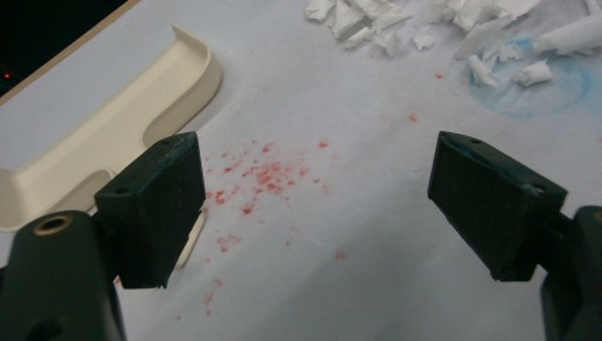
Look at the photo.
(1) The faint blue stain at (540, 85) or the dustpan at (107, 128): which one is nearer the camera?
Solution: the faint blue stain
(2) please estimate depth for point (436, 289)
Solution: 110 mm
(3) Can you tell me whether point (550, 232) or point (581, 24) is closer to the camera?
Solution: point (550, 232)
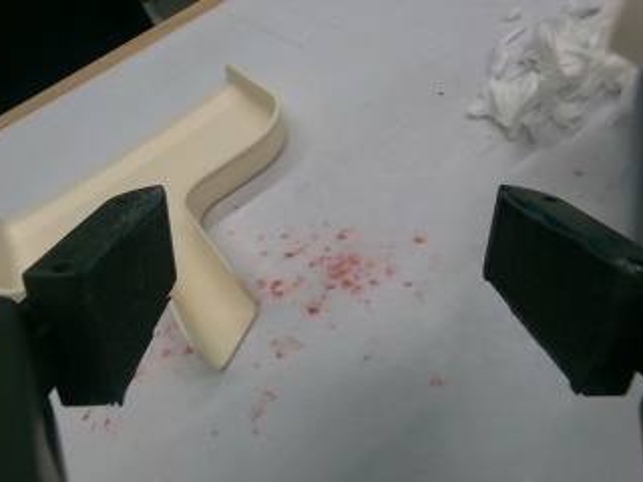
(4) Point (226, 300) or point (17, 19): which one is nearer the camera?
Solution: point (226, 300)
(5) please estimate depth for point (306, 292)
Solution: 176 mm
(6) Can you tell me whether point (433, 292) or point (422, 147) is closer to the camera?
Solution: point (433, 292)
